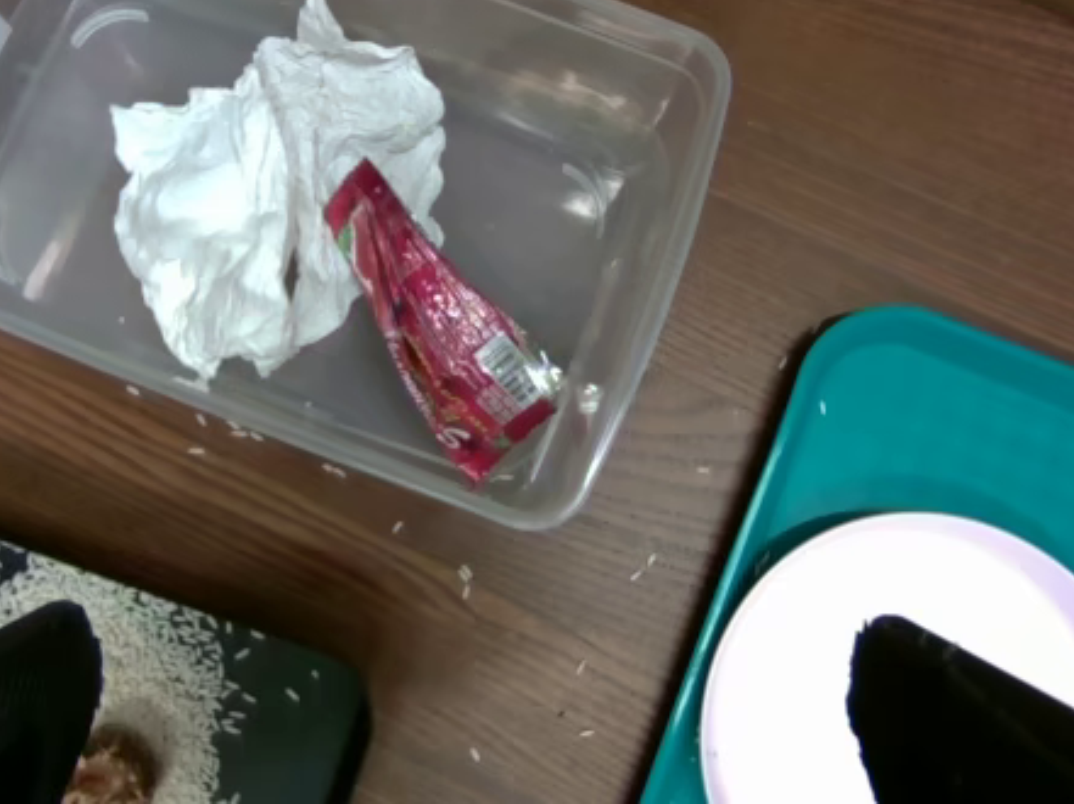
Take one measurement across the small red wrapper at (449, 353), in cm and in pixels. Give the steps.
Real size ≈ 12.9 cm
Edges: (326, 210), (522, 437)
Apparent size = √((522 − 326)² + (437 − 210)²) = 300 px
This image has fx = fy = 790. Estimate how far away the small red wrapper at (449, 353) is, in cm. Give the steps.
Depth = focal length × real size / apparent size = 790 × 12.9 / 300 = 34.0 cm
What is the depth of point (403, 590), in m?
0.350
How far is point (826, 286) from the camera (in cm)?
37.5
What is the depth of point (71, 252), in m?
0.370
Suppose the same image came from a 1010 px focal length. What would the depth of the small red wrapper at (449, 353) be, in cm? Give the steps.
Depth = focal length × real size / apparent size = 1010 × 12.9 / 300 = 43.4 cm
